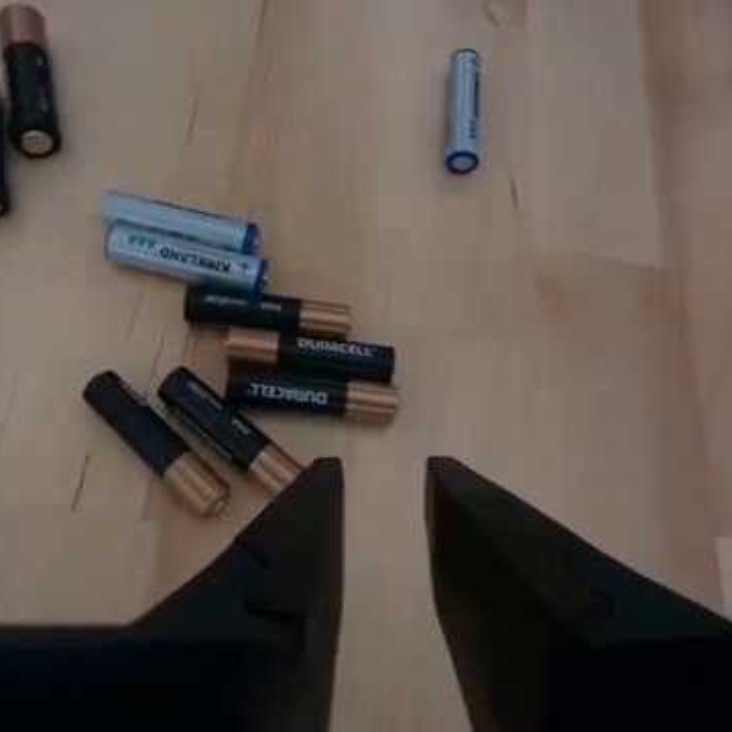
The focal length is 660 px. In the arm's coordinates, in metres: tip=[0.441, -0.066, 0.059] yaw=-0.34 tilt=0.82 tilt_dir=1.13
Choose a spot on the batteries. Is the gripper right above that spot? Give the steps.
Batteries: at (271, 379)
Going straight down, the gripper lands at: (338, 551)
Gap right in the image: about -0.017 m
Gap up in the image: about 0.040 m
Image right, in the arm's axes = (cos(yaw), sin(yaw)) = (cos(-0.34), sin(-0.34)) = (0.943, -0.333)
Image up, in the arm's axes = (-sin(yaw), cos(yaw)) = (0.333, 0.943)
Move = gap right * image right + gap up * image up = -0.017 * (0.943, -0.333) + 0.040 * (0.333, 0.943) = (-0.003, 0.043) m
Goal = tip + move = (0.441, -0.066) + (-0.003, 0.043) = (0.438, -0.023) m
Length of the move = sqrt((-0.003)^2 + 0.043^2) = 0.043 m
Lined up (within 0.02 m)? 0.043 >= 0.02, so no
